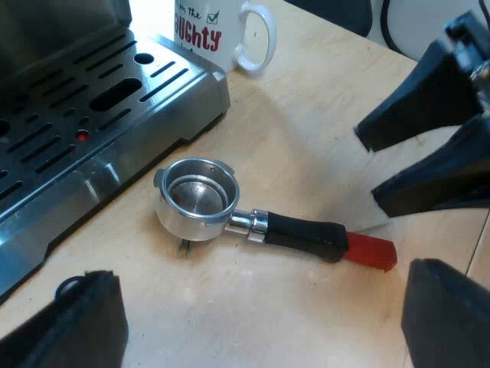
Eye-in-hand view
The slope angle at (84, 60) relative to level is 1 degree.
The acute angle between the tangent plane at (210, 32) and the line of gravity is 2 degrees.
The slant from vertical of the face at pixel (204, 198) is 83 degrees.
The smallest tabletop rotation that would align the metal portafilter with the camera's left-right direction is 0 degrees.
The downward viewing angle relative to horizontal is 48 degrees.
